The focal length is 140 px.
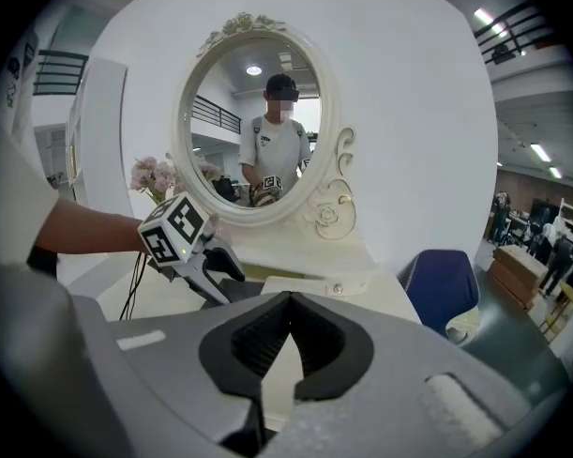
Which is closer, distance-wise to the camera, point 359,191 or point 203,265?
point 203,265

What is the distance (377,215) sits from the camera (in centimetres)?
36.7

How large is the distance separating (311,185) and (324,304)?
32.4cm

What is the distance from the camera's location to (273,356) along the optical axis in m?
0.081

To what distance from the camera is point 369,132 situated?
0.926ft

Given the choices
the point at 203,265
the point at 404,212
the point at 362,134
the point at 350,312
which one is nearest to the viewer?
the point at 350,312

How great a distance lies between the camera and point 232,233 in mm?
459

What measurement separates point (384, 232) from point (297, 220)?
0.909 feet

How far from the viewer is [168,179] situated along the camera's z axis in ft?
1.049

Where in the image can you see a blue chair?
[441,287]

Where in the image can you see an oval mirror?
[254,119]

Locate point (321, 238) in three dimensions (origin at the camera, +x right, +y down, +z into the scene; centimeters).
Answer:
(10.5, 3.0, 41.8)

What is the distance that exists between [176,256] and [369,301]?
1.351 feet

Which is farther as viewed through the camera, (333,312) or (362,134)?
(362,134)

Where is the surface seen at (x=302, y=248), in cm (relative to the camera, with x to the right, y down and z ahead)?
(4.6, 5.6, 40.3)

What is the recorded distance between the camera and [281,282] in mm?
307

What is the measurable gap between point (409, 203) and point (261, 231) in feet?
1.533

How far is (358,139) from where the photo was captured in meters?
0.294

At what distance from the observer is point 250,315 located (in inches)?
2.81
